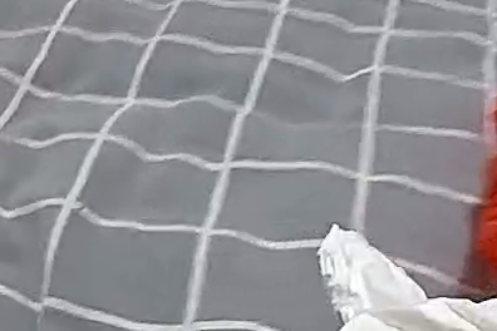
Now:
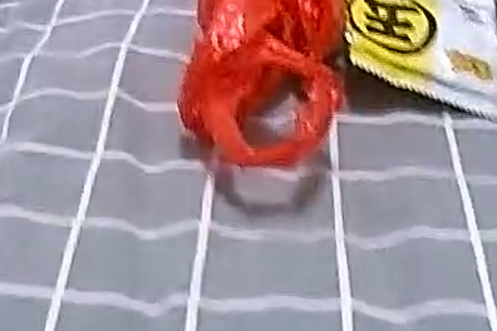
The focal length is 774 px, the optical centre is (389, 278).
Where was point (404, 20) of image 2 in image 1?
out of view
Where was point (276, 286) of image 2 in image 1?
out of view
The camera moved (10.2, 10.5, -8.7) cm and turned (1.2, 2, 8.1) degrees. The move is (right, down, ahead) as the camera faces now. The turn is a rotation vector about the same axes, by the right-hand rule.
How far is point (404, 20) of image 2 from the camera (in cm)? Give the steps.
Same point in image 1: out of view, so can't triangulate
Depth ≈ 33.4 cm
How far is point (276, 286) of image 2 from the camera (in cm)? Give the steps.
Same point in image 1: out of view, so can't triangulate
Depth ≈ 25.1 cm
